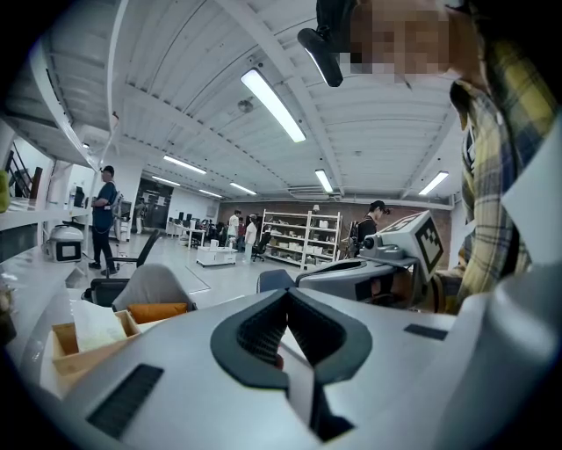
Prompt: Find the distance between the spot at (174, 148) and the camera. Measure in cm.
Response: Maybe 273.0 cm.

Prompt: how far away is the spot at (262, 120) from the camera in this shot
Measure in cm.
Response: About 194.6 cm from the camera.

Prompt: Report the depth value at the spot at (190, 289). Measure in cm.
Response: About 185.9 cm from the camera.

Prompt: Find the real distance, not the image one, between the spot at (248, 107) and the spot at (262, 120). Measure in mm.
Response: I'd say 750 mm.

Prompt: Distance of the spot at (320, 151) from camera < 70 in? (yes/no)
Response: no

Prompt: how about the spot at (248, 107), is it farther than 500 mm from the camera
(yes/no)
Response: yes

